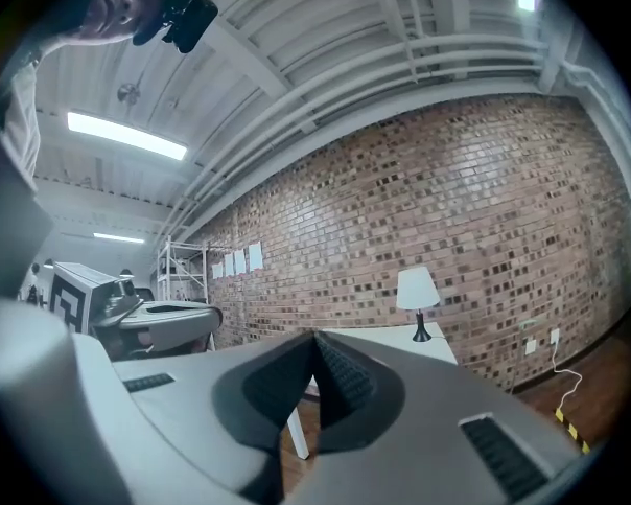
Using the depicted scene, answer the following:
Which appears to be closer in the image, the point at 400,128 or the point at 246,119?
the point at 400,128

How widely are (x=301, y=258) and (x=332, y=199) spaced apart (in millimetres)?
549

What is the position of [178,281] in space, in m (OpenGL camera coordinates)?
(-2.287, -0.498, -2.111)

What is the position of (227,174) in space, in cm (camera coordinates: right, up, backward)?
(-110.6, 98.1, -169.5)

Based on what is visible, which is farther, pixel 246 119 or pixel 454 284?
pixel 246 119

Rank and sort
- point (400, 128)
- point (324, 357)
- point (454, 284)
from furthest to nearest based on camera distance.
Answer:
point (400, 128), point (454, 284), point (324, 357)

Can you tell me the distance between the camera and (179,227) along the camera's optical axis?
99.42 inches

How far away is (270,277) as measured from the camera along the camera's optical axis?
1.459 meters

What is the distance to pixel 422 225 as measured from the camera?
0.882 meters

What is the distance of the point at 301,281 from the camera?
4.225ft

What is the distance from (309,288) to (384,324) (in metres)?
0.619

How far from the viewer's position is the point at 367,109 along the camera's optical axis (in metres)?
1.088

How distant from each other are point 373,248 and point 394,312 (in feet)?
1.456

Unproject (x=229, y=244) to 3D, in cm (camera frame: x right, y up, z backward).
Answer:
(-109.9, 10.4, -185.8)

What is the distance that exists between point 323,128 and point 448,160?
1.146 metres

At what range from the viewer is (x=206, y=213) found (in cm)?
232.7

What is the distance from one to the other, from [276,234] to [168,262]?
159.9 centimetres

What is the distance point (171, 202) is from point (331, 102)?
10.294 feet

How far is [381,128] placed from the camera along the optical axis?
1.026m

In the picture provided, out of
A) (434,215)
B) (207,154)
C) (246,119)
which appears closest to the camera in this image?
(434,215)

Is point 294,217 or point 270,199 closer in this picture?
point 294,217

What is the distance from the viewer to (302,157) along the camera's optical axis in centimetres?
139.4

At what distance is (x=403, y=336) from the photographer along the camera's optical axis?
72.8 cm
